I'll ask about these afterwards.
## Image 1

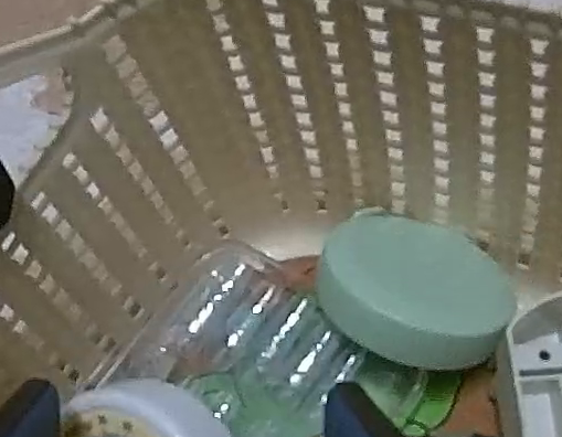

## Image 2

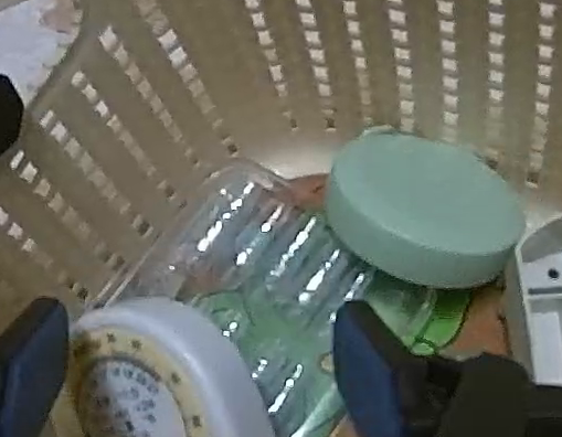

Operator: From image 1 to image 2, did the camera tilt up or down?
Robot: down
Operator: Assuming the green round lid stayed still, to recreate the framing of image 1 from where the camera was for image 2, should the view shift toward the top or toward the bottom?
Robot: toward the top
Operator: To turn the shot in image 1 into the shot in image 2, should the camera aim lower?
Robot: yes
